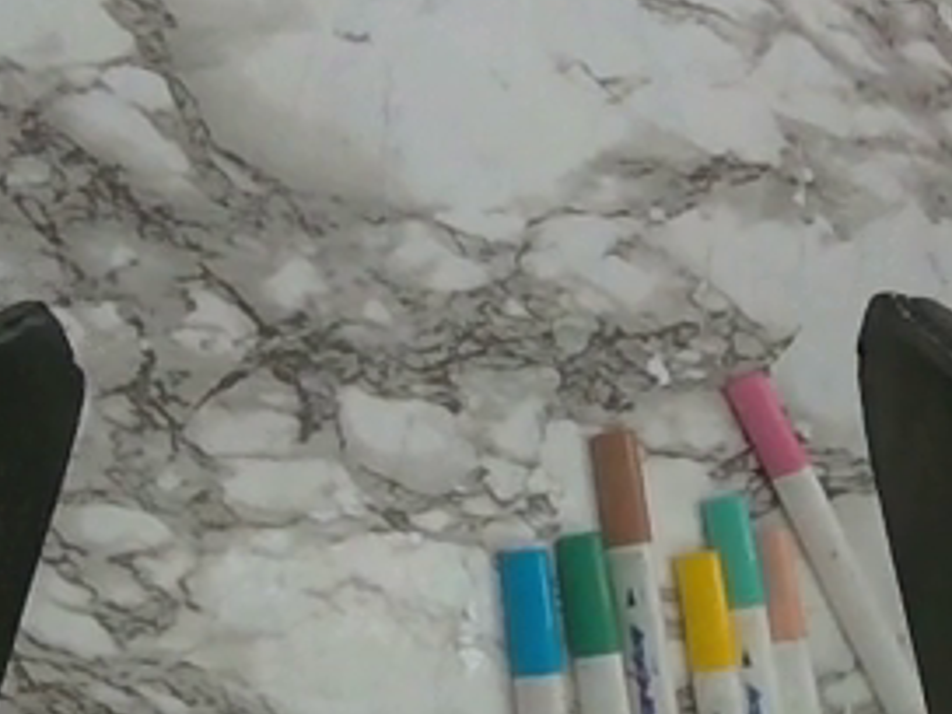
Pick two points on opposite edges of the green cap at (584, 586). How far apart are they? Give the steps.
Actual size ≈ 2.9 cm
Edge pixels: (576, 533), (595, 651)
Size in the image = √((595 - 576)² + (651 - 533)²) = 120 px
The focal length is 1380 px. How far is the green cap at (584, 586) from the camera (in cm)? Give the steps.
Depth = focal length × actual size / size in the image = 1380 × 2.9 / 120 = 33.4 cm
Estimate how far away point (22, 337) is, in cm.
13.4
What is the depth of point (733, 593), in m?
0.373
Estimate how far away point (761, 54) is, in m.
0.455
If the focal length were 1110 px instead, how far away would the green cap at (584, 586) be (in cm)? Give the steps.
Depth = focal length × actual size / size in the image = 1110 × 2.9 / 120 = 26.8 cm
